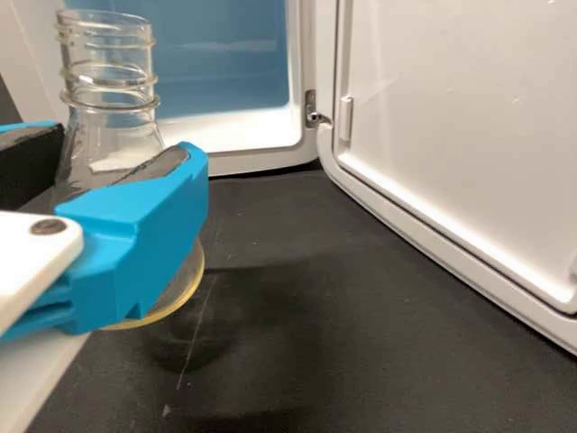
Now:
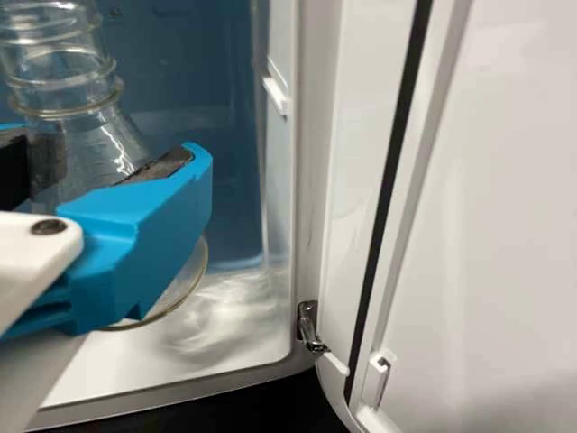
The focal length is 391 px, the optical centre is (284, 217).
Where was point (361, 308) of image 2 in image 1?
[335, 60]
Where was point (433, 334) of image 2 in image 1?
[367, 51]
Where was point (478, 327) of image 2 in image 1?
[383, 26]
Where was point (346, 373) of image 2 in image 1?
[331, 125]
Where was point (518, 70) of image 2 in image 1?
out of view
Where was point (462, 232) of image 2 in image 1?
out of view
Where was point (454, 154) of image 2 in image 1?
out of view
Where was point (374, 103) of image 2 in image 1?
out of view
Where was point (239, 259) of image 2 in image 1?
[273, 106]
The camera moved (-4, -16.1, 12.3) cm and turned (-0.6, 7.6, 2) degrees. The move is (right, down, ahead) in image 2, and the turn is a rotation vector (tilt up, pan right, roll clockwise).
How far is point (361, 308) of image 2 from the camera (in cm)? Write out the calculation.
Same point in image 1: (335, 60)
Lens distortion: small
Without the rotation = (335, 60) rotated by (0.6, -7.6, -2) degrees = (277, 56)
Parallax in y = 56 − 308 = -252 px
Pixels from centre = 56 − 217 = -161 px
Depth = (focal length × move down − pixels from centre × move ahead) ÷ parallax = (391 × (-16.1) − (-161) × 12.3) ÷ (-252) = (-6295.1 − (-1980.3)) ÷ (-252) = -4314.8 ÷ (-252) = 17.1 cm
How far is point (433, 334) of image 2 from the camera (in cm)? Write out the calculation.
Same point in image 1: (367, 51)
Lens distortion: small
Without the rotation = (367, 51) rotated by (0.6, -7.6, -2) degrees = (308, 47)
Parallax in y = 47 − 334 = -287 px
Pixels from centre = 47 − 217 = -170 px
Depth = (focal length × move down − pixels from centre × move ahead) ÷ parallax = (391 × (-16.1) − (-170) × 12.3) ÷ (-287) = (-6295.1 − (-2091)) ÷ (-287) = -4204.1 ÷ (-287) = 14.6 cm
